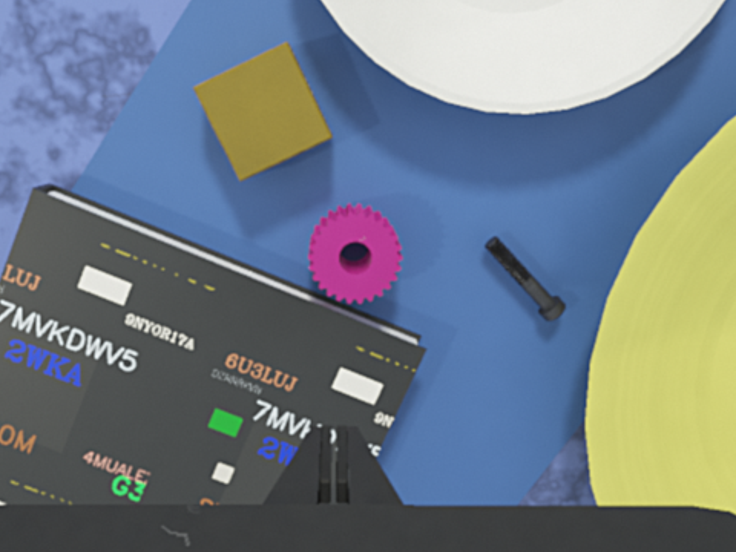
- Could you estimate how far the block at (262, 111) is from the camera? Tell me briefly.
- Roughly 211 mm from the viewpoint.
- At what distance from the camera does pixel (546, 287) appear? Tell me briefly.
- Estimated at 250 mm.
- Camera-to-bolt at (526, 281) range? Tell me briefly.
- Roughly 241 mm from the viewpoint.
- Could you estimate how far the gear at (356, 272) is from the camera? Tell me briefly.
- 228 mm or so.
- How distant is the bolt at (526, 281) from the book at (154, 371)? Tell me briefly.
- Estimated: 132 mm.
